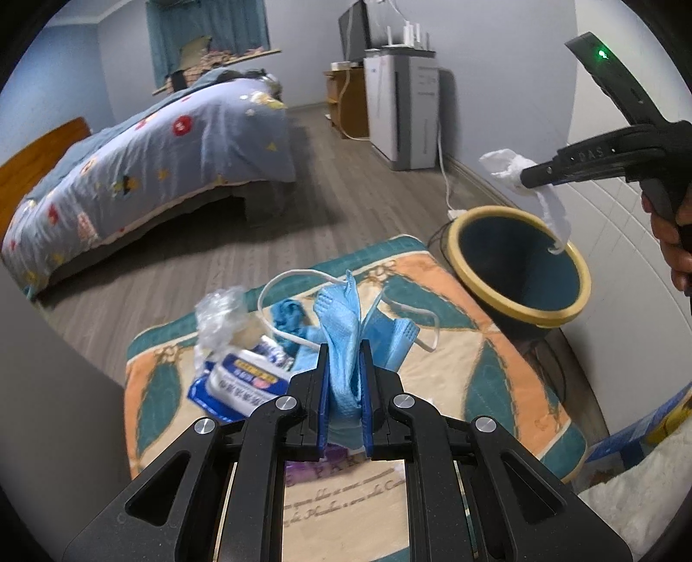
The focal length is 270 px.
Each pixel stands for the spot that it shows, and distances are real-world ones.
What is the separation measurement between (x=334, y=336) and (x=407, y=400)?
50 mm

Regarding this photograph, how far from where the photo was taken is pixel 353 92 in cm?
135.1

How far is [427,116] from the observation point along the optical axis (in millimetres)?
980

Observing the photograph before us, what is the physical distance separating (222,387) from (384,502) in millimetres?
201

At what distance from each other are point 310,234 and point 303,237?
2.5 cm

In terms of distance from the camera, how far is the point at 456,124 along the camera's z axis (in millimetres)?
963

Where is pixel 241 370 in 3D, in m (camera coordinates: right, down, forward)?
(-0.110, 0.090, 0.256)

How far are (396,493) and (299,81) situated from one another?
3525 millimetres

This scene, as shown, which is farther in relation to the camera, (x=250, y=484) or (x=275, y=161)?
(x=275, y=161)

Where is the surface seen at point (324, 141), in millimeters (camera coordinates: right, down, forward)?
(-147, -964, 1596)

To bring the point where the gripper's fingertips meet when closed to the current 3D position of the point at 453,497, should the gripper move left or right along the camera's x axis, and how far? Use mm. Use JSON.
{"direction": "right", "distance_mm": 24}

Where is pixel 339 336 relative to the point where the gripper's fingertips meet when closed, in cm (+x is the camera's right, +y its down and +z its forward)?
(-0.3, -1.2, -1.4)

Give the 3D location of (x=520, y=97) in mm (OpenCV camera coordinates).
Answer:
(555, -602, 552)

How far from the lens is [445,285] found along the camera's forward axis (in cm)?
34.7

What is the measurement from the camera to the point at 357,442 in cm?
11.2

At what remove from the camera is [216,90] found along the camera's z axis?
2.137 feet

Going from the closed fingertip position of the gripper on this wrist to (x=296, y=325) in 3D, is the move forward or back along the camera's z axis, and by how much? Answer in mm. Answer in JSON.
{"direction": "forward", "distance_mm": 164}

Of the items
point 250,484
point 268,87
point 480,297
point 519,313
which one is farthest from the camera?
point 268,87

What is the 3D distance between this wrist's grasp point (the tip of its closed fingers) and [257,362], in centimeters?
17.0

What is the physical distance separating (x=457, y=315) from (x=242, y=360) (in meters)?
0.259

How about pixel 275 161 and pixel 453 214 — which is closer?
pixel 275 161

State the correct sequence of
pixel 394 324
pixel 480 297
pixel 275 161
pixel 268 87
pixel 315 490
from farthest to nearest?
pixel 268 87, pixel 275 161, pixel 480 297, pixel 315 490, pixel 394 324

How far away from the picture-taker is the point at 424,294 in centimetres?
34.2

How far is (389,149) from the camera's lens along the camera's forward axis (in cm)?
113.8

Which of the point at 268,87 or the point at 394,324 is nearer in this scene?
the point at 394,324

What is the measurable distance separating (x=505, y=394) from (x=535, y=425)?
0.053 metres

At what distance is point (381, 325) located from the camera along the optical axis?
0.471 ft
